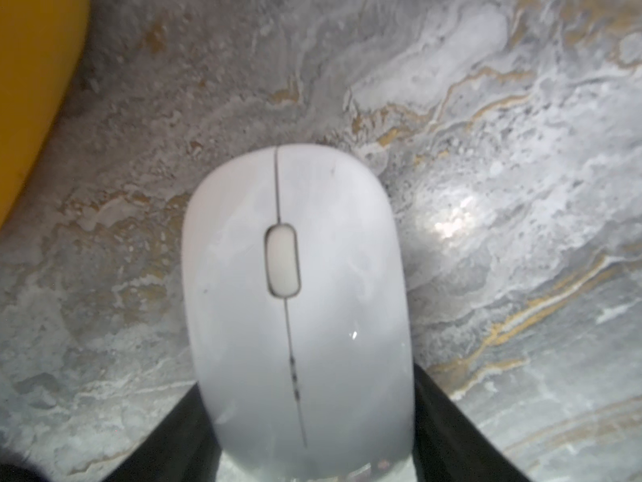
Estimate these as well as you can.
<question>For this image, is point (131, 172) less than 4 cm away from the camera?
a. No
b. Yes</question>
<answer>a. No</answer>
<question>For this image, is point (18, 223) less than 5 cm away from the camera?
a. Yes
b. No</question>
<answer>b. No</answer>
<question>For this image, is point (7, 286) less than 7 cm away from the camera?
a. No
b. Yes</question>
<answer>a. No</answer>
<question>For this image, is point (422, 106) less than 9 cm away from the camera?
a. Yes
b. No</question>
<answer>a. Yes</answer>
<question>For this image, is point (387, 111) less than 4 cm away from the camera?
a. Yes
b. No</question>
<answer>b. No</answer>
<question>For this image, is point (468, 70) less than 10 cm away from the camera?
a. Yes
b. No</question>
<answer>a. Yes</answer>
